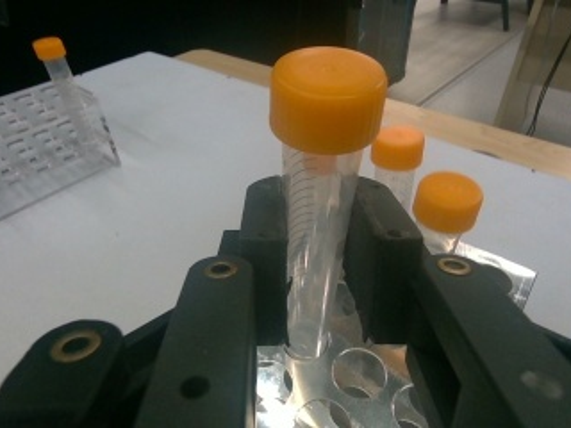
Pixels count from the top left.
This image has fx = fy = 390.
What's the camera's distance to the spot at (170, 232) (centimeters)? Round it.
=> 31 cm
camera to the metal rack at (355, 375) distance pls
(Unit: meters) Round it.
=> 0.14 m
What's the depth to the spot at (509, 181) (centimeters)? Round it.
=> 34 cm
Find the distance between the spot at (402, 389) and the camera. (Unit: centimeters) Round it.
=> 13 cm
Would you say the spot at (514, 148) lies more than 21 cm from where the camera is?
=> yes
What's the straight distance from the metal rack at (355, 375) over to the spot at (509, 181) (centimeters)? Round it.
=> 28 cm
